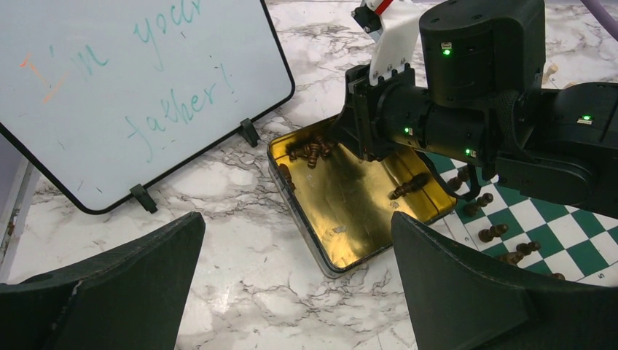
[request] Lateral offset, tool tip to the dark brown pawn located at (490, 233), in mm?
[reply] Right: 227 mm.
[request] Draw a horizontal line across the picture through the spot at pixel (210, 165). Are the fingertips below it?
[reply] Yes.
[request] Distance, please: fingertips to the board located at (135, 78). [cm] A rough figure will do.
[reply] 28 cm.
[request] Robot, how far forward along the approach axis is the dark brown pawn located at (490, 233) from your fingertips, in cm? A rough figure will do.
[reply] 11 cm.
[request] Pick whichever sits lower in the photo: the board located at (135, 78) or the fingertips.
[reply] The fingertips.
